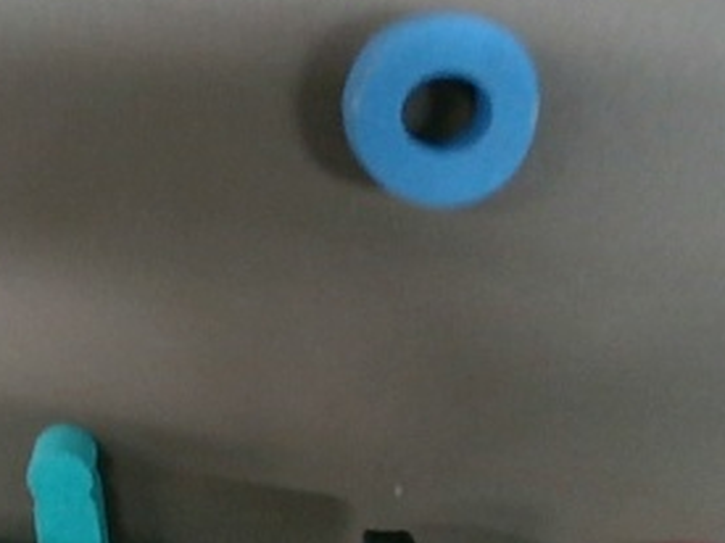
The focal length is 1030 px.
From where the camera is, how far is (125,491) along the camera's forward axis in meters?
0.15

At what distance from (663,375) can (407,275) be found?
0.04 metres

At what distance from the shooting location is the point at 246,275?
0.14 m

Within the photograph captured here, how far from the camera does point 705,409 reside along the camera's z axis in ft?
0.54

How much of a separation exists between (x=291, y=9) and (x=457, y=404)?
0.207ft

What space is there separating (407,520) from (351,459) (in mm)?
14

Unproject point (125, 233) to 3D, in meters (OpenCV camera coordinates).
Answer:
(-0.033, -0.005, 0.139)

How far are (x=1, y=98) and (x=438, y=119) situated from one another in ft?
0.20

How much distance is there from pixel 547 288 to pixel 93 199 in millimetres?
66

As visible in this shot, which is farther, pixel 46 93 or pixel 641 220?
pixel 641 220

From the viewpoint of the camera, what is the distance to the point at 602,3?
141 mm

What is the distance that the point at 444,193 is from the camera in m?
0.14

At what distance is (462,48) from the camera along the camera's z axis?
0.13 metres

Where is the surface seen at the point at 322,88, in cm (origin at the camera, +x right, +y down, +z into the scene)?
(-0.5, -2.5, 13.8)

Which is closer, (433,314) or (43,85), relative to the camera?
(43,85)

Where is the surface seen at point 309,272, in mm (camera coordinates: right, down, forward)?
(-8, 0, 146)

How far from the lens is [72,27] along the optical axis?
0.13 m

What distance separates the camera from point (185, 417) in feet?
0.49

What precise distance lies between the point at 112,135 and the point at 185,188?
1.3cm

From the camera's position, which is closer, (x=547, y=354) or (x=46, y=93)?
(x=46, y=93)

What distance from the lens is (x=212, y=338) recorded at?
147 millimetres
